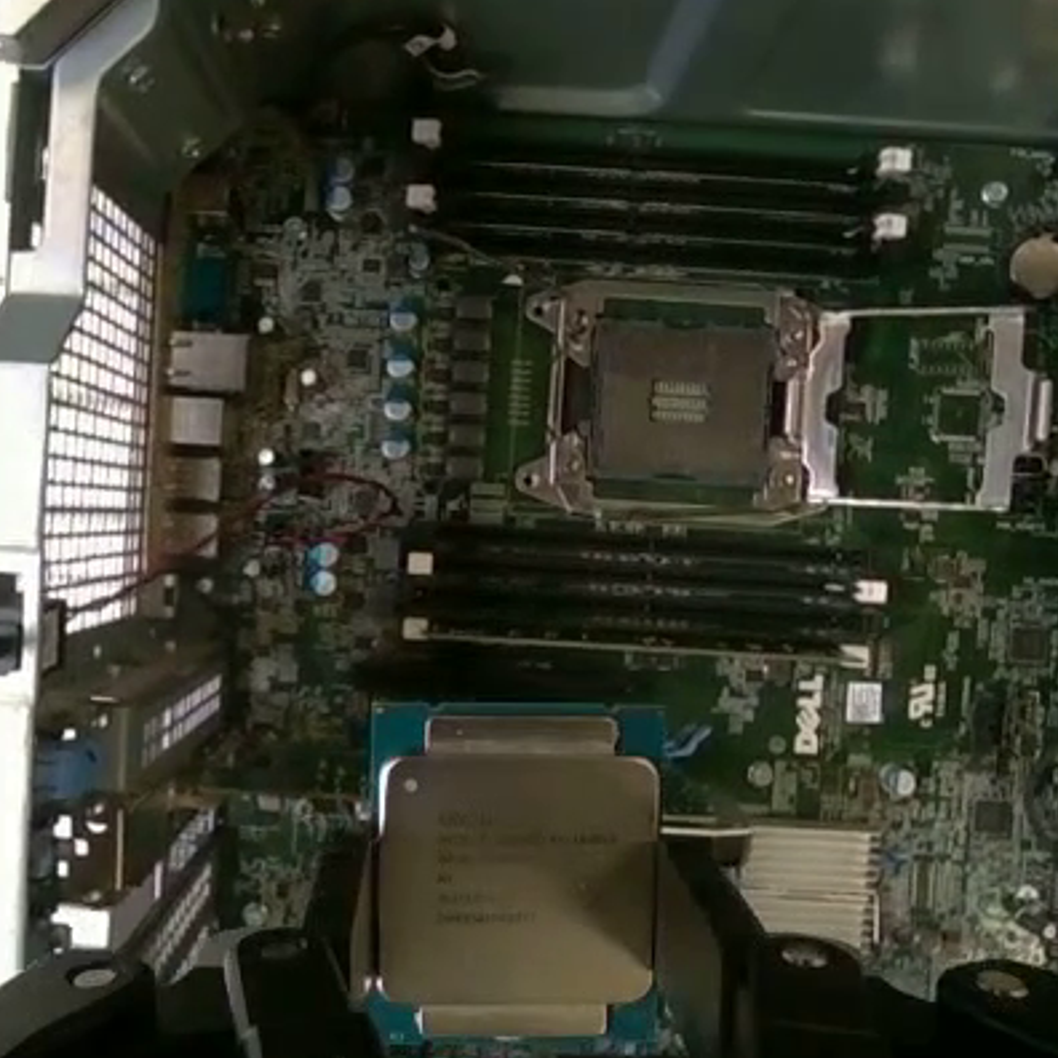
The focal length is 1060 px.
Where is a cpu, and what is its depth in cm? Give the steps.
Pixel: (519, 888)
Endpoints: (504, 1034), (510, 708)
Apparent size = √((510 - 504)² + (1034 - 708)²) = 326 px
Physical size ≈ 4.9 cm
Distance = focal length · physical size / apparent size = 1060 · 4.9 / 326 = 15.9 cm
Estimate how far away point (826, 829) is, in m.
0.341
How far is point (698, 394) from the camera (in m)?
0.344
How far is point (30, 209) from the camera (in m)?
0.214
